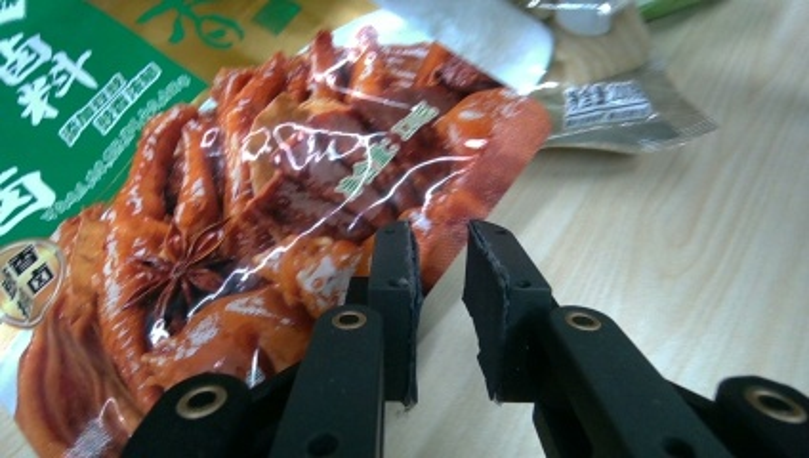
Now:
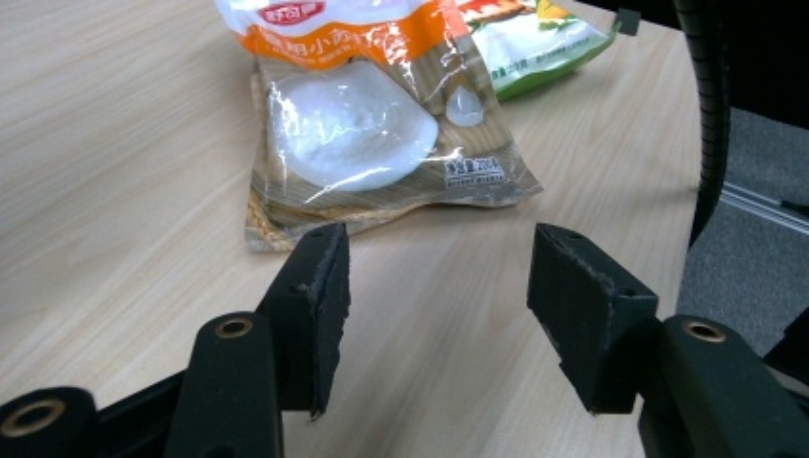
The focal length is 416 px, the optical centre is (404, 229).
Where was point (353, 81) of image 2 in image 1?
out of view
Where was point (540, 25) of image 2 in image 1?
out of view
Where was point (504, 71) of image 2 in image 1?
out of view
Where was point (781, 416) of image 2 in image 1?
on the gripper
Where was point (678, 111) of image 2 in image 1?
out of view
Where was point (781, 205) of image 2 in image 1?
out of view
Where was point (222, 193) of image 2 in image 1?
hidden
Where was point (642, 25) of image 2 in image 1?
out of view
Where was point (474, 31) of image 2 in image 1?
out of view
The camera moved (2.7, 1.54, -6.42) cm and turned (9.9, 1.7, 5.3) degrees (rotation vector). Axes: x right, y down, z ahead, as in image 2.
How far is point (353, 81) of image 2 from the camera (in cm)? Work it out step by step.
Match in image 1: out of view, so can't triangulate
Depth ≈ 23.2 cm
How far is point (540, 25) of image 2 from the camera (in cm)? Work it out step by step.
Match in image 1: out of view, so can't triangulate
Depth ≈ 26.6 cm
